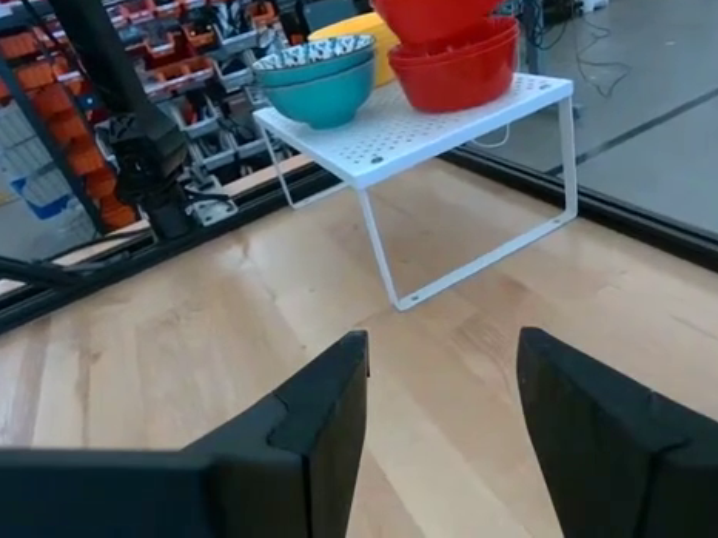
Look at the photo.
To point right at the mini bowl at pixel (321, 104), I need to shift 2.9 inches to the left and 1.3 inches up.
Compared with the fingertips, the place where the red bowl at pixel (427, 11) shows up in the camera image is higher.
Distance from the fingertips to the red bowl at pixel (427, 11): 14.6 inches.
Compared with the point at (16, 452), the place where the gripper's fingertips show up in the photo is higher.
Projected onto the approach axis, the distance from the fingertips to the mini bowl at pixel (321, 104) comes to 14.9 inches.
